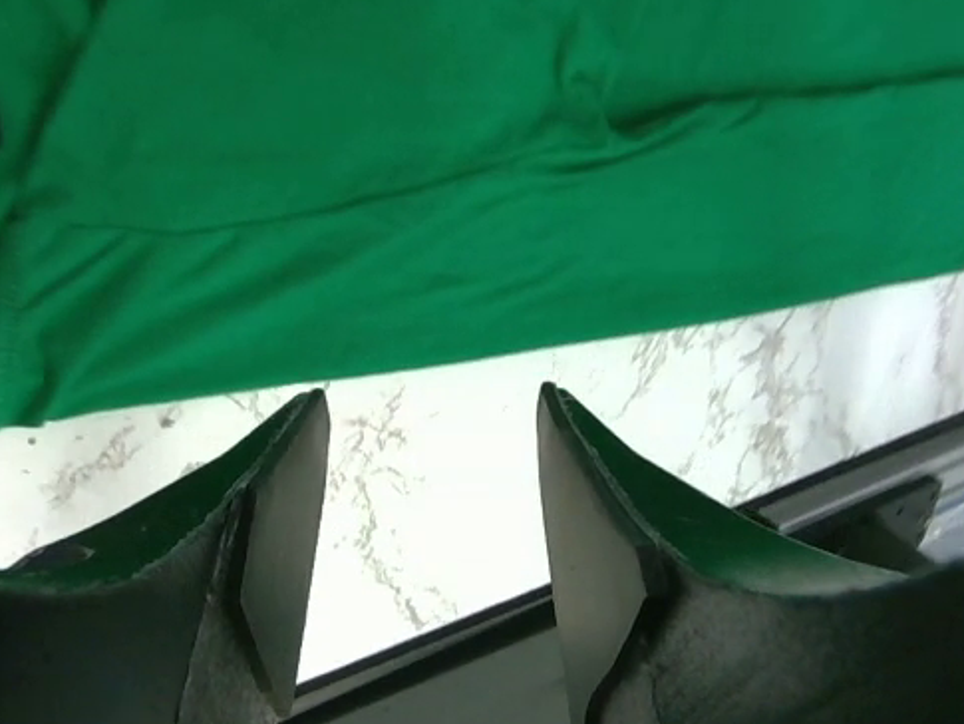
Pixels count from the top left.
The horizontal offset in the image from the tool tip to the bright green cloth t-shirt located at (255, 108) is 5.7 centimeters to the left.
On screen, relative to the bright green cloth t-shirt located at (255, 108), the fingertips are lower.
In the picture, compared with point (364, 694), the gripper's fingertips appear higher.
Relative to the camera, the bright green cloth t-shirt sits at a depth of 25.2 centimeters.
